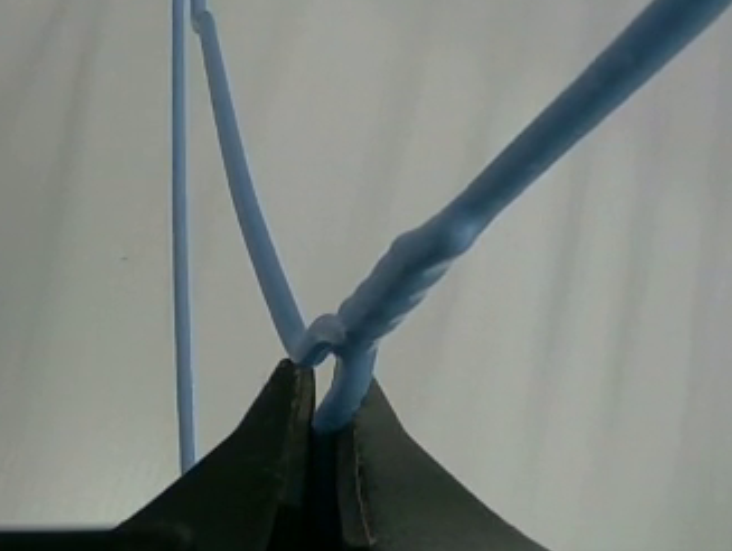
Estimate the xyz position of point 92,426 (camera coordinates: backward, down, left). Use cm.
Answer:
(-35.5, 6.2, 11.3)

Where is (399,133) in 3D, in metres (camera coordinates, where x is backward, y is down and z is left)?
(-0.472, -0.076, -0.017)

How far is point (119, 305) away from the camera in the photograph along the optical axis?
1.208 ft

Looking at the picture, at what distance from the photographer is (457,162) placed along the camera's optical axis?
19.46 inches

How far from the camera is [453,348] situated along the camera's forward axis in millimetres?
477

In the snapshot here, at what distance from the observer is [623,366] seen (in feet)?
1.831

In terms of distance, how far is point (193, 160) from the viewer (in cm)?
39.7

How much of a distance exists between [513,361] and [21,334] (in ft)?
0.899

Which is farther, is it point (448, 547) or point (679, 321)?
point (679, 321)

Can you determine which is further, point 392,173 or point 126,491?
point 392,173

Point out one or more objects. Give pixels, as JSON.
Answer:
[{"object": "blue hanger", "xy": [576, 101]}]

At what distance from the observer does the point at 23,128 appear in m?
0.352

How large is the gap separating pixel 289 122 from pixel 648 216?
0.278 metres

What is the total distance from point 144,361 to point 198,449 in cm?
4.6

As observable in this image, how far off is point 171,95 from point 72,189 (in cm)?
6.6

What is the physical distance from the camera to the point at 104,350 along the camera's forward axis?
36.2 centimetres

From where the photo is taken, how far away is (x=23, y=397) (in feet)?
1.115

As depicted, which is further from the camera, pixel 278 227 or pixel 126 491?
pixel 278 227
